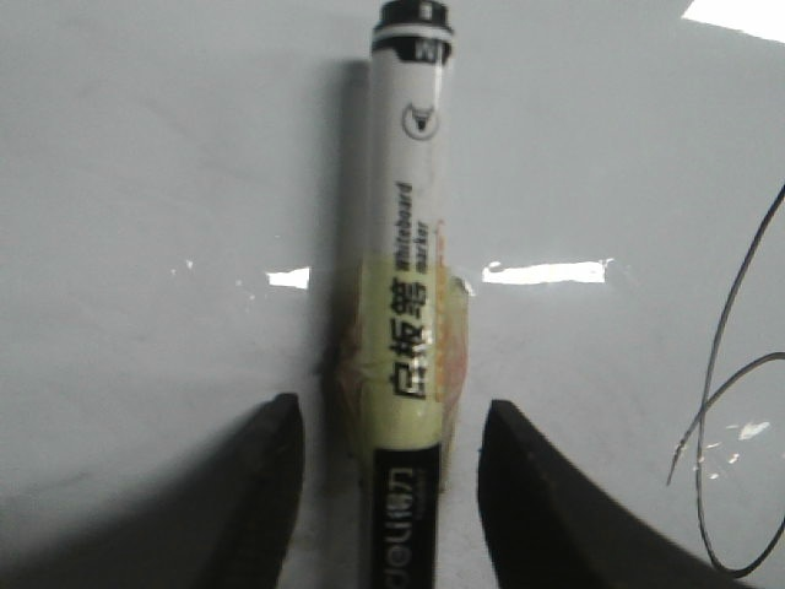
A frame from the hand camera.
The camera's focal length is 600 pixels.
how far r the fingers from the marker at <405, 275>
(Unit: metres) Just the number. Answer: 0.036
